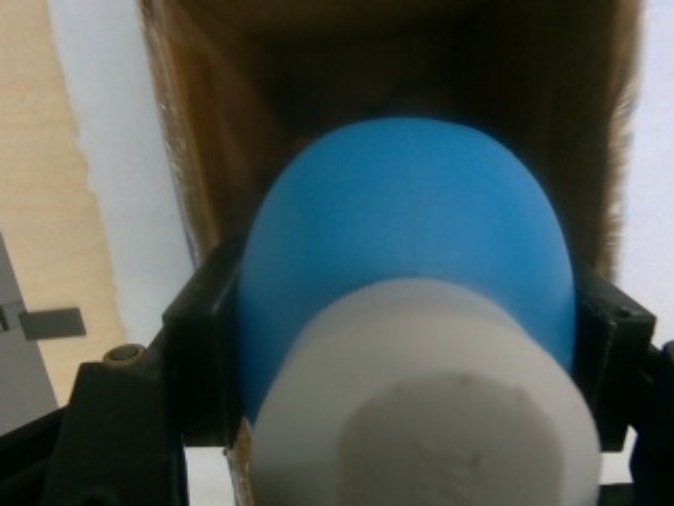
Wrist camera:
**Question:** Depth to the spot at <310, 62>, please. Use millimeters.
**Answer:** Its depth is about 242 mm.

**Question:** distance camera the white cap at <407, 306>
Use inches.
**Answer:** I'd estimate 2.4 in.

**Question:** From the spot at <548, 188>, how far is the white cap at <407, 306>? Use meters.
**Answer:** Looks like 0.083 m.

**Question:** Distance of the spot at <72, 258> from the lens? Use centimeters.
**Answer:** 28.6 cm.

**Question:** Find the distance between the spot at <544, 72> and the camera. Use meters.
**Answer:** It's about 0.122 m away.

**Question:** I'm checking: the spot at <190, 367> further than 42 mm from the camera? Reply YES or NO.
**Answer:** YES

